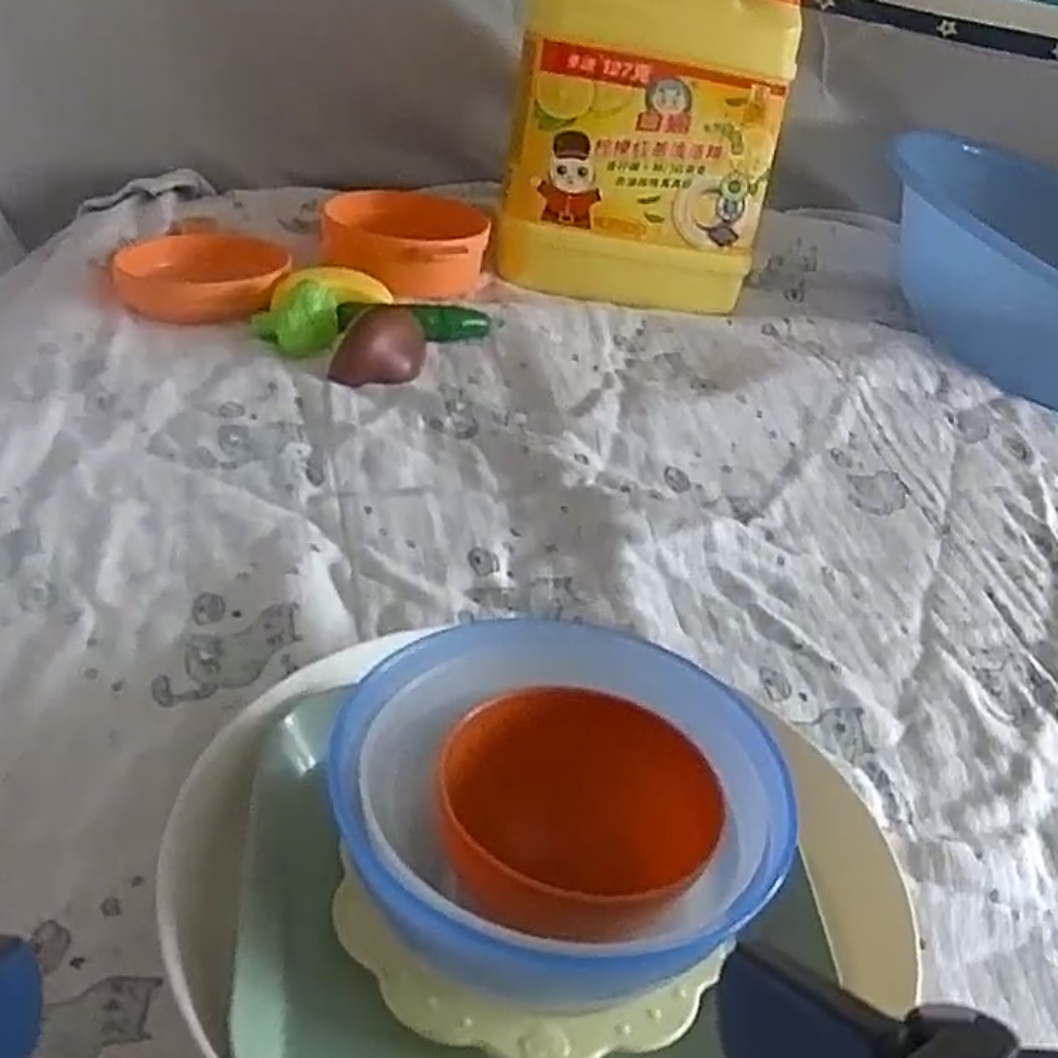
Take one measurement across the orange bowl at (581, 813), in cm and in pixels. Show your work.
Physical size ~ 6.4 cm
Edges: (437, 801), (724, 829)
Size in pixels = sqrt((724 - 437)**2 + (829 - 801)**2) = 288 px
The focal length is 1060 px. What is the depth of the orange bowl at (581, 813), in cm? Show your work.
Depth = focal length * physical size / size in pixels = 1060 * 6.4 / 288 = 23.6 cm
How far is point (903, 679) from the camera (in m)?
0.34
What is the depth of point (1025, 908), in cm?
27.0
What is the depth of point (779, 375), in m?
0.50
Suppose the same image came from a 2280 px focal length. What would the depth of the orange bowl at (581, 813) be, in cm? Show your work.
Depth = focal length * physical size / size in pixels = 2280 * 6.4 / 288 = 50.7 cm
